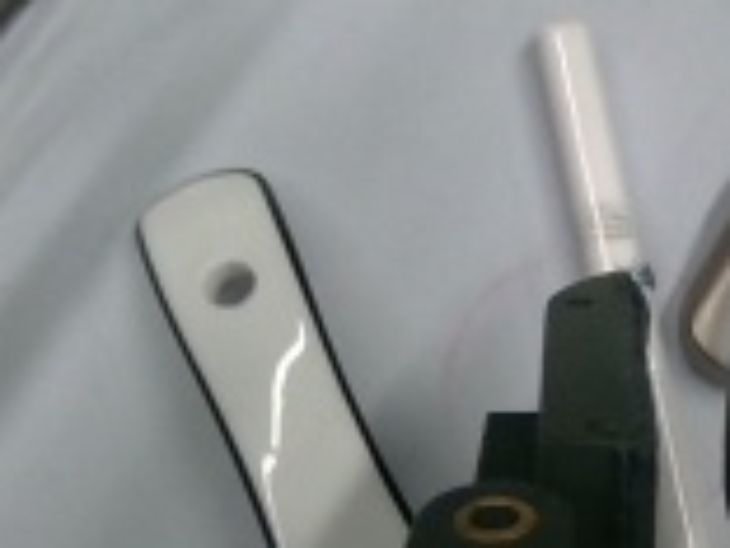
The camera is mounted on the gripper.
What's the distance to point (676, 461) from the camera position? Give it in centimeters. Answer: 12.2
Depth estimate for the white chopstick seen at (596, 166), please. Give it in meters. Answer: 0.138
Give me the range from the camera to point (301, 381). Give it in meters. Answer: 0.131
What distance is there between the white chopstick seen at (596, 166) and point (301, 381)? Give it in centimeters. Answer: 4.9
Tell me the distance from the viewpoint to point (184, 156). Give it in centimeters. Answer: 14.6
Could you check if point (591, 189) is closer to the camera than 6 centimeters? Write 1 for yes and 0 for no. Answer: 0
